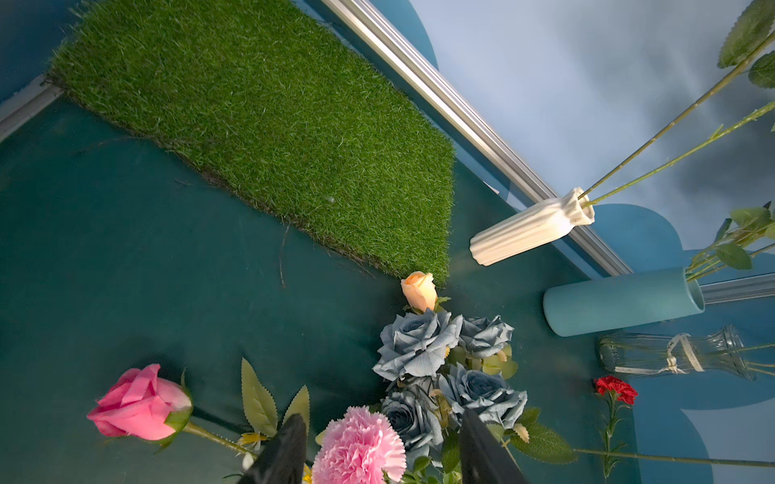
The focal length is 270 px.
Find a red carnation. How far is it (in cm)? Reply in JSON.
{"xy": [609, 384], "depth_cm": 55.9}
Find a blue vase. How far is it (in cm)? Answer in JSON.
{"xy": [623, 301], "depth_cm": 45.2}
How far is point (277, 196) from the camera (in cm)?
31.3
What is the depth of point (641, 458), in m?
0.62
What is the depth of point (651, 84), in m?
0.39
